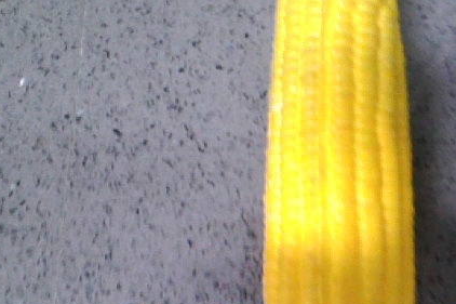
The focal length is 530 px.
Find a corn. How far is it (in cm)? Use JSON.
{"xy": [338, 268], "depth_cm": 16.4}
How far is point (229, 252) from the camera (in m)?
0.211
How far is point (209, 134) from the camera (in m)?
0.218
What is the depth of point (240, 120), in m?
0.218
